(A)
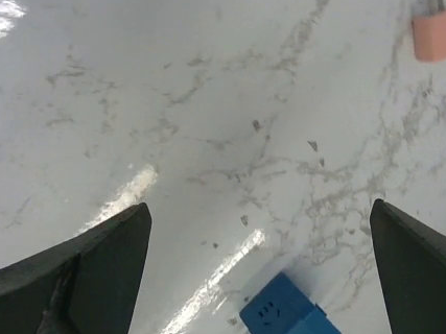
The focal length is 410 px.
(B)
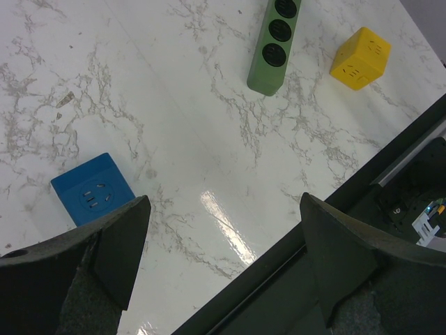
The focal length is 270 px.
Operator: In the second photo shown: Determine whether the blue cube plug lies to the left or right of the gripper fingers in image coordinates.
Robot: Left
